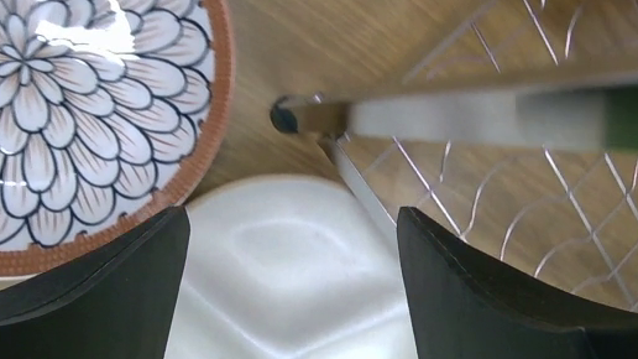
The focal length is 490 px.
- Left or right of the gripper: the white-and-dark floral plate at pixel (73, 57)?
- left
- How far is the dish rack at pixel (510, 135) from my fingertips?
- 6.7 cm
- If we only count the gripper's forward direction, how far is the white-and-dark floral plate at pixel (73, 57) from the fingertips?
- 11.9 cm
